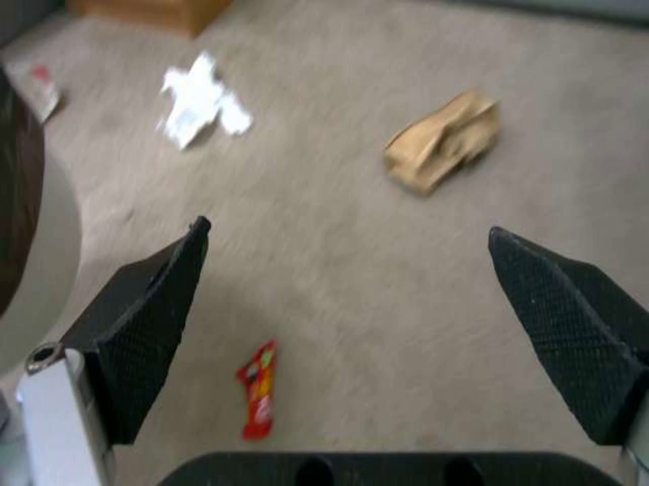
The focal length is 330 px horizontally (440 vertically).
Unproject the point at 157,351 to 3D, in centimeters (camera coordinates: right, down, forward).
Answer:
(-4.5, 2.2, 8.9)

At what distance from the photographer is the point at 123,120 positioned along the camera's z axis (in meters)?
0.619

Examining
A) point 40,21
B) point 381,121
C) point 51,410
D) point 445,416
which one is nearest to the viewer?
point 51,410

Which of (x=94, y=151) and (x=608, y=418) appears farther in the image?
(x=94, y=151)

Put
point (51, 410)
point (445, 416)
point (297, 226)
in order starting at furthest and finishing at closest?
point (297, 226), point (445, 416), point (51, 410)

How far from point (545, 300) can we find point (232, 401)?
316 millimetres

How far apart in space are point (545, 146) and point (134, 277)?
0.593 meters

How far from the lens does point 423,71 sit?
64.0 cm

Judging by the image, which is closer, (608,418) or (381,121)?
(608,418)

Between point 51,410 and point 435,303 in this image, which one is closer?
point 51,410

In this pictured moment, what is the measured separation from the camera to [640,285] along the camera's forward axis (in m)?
0.379

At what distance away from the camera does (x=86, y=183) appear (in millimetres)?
534

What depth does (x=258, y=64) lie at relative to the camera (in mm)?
694

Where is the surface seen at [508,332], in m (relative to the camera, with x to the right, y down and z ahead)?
(0.203, 0.073, 0.360)

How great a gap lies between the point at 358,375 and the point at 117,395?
0.295m

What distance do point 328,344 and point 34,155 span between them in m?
0.278

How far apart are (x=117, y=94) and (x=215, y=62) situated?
0.203 meters

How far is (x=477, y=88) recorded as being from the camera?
0.603 m

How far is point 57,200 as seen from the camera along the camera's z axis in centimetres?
17.4

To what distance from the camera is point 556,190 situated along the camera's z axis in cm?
46.2

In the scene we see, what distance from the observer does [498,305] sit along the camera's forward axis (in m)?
0.377

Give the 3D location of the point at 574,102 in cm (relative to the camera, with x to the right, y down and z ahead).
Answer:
(43.5, -18.5, 56.3)

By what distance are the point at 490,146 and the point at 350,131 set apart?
0.733ft
